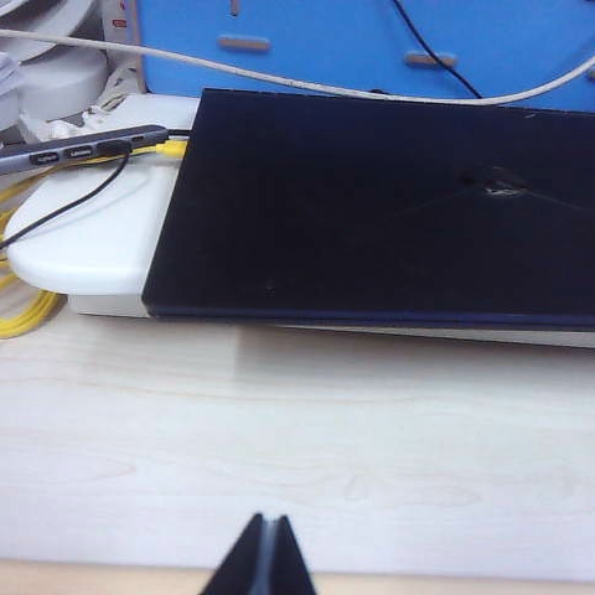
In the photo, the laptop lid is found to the right of the gripper.
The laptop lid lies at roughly 29 cm from the camera.
